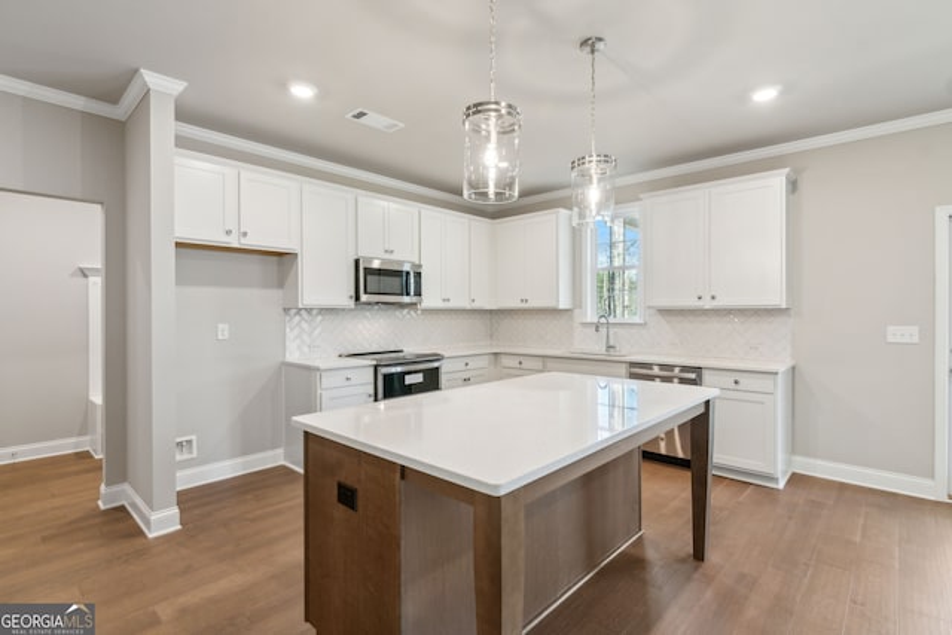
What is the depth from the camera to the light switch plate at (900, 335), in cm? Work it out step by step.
Edges: (885, 334), (919, 334)
Physical size across the line of sight: about 24.7 cm
Size in pixels = 919 - 885 = 34 px
Focal length: about 470 px
Depth = focal length * physical size / size in pixels = 470 * 24.7 / 34 = 341.4 cm
